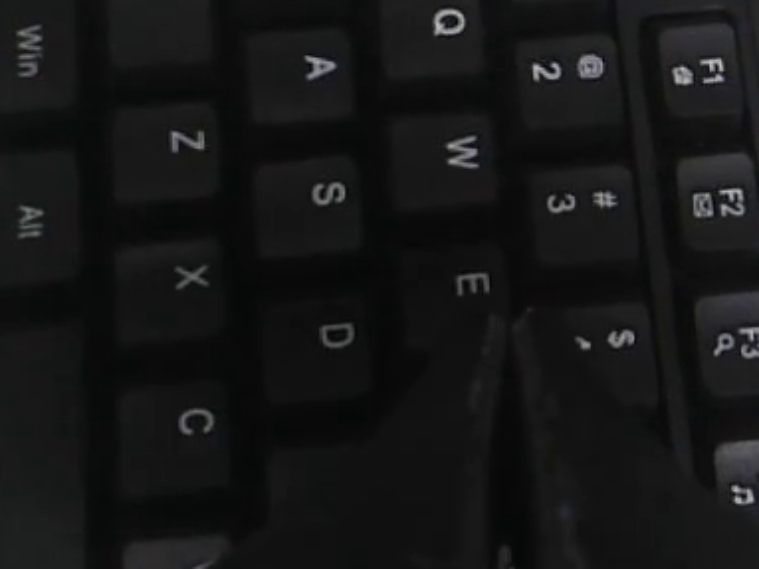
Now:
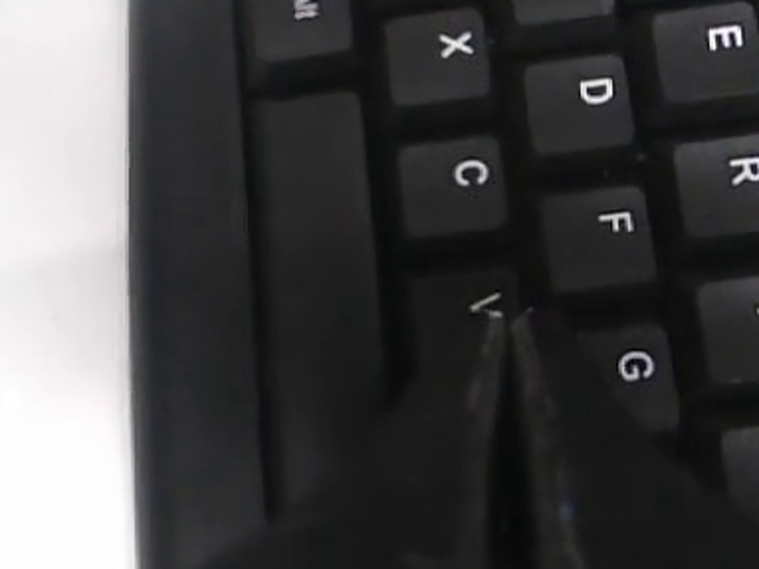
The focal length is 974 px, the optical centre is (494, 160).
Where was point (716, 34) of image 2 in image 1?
[463, 280]
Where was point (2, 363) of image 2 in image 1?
out of view
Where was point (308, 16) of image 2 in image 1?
[31, 236]
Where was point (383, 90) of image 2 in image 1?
[109, 322]
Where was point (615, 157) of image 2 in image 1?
[351, 407]
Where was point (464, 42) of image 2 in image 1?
[201, 275]
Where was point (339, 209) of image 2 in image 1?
[51, 454]
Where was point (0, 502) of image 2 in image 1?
out of view
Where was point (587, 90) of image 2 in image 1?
[327, 333]
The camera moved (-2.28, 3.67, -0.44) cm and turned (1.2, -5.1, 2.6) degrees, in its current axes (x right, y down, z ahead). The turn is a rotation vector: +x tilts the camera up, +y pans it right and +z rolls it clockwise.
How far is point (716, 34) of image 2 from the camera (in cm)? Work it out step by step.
In image 1: (463, 280)
Lens distortion: small
Corrected for the turn = (463, 280) rotated by (-1.2, 5.1, -2.6) degrees = (556, 300)
Shift in y = 300 - 34 = 266 px
Pixels from centre = 300 - 160 = 140 px
Depth = (focal length · move down - pixels from centre · move ahead) / shift = (974 · 3.67 - 140 · (-0.44)) / 266 = (3574.58 - (-61.6)) / 266 = 3636.18 / 266 = 13.7 cm
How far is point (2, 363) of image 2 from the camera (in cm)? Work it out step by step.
In image 1: out of view, so can't triangulate
Estimated depth ≈ 15.3 cm
